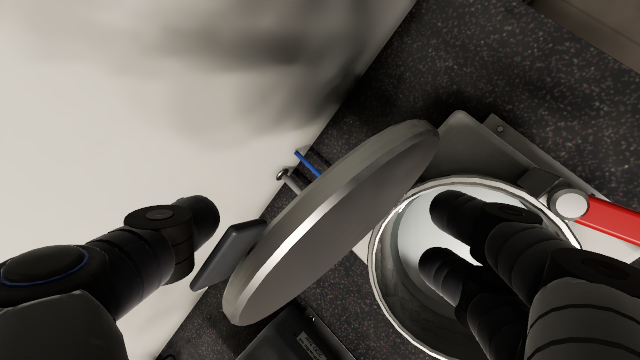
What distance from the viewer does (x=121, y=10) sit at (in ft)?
0.583

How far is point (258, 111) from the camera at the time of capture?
351 millimetres

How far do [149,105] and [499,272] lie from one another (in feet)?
0.822

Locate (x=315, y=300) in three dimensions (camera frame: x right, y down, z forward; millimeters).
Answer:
(-8, 222, 569)

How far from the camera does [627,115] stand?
35.5cm

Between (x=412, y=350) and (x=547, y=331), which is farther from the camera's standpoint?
(x=412, y=350)

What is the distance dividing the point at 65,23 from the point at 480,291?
23.9 cm

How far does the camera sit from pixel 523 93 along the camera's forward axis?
39.6 cm

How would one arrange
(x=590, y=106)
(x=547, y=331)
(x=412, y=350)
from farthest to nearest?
(x=412, y=350)
(x=590, y=106)
(x=547, y=331)

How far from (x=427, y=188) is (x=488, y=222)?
184 millimetres

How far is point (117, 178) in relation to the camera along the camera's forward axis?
26.7cm

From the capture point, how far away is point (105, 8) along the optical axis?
171 millimetres

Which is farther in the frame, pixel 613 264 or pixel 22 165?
pixel 22 165

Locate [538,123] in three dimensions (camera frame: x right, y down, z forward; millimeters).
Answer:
(279, -72, 393)

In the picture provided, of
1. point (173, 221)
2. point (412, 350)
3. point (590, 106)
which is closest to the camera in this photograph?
point (173, 221)

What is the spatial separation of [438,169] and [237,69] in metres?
0.262

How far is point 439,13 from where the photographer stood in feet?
1.403

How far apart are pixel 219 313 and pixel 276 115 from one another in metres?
0.507

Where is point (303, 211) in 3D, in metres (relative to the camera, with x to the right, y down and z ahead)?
(-0.007, 0.013, 0.132)

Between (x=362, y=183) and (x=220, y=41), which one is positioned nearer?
(x=362, y=183)

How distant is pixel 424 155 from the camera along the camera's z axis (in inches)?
7.89

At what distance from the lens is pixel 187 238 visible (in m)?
0.121

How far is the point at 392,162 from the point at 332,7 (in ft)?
0.776
